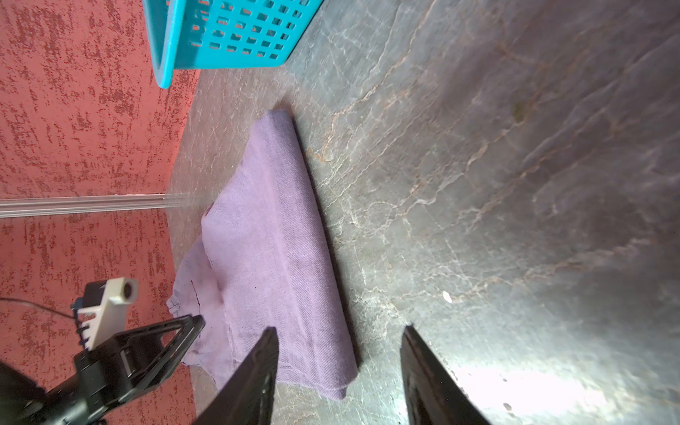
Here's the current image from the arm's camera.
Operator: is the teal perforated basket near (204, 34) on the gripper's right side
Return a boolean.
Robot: false
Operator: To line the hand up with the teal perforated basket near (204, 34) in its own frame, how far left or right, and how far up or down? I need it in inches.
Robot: left 3.7 in; up 4.5 in
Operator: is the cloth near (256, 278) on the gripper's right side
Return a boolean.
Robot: false
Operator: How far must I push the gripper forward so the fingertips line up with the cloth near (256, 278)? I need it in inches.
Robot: 6.8 in
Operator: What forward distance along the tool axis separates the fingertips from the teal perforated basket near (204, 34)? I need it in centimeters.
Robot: 13.8 cm
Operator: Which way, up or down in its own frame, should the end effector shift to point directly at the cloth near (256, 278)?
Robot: down
